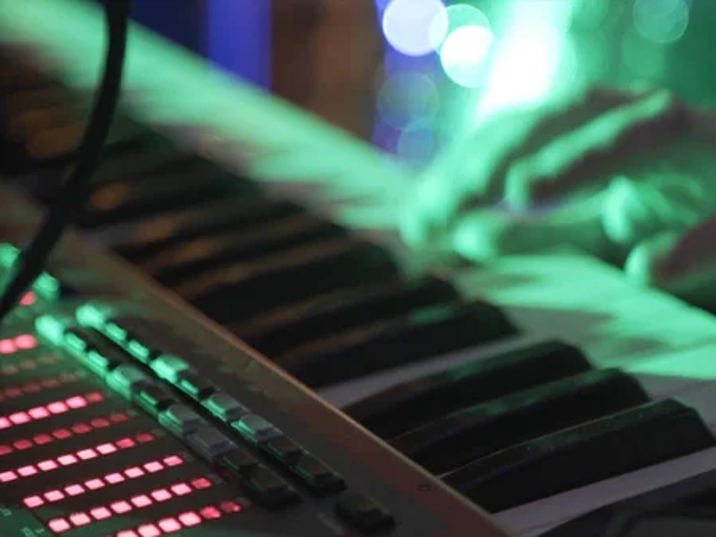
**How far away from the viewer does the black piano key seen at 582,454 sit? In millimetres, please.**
About 570 millimetres

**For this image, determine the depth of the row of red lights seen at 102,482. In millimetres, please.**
About 537 millimetres

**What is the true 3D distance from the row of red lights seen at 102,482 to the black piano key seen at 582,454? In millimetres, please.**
About 137 millimetres

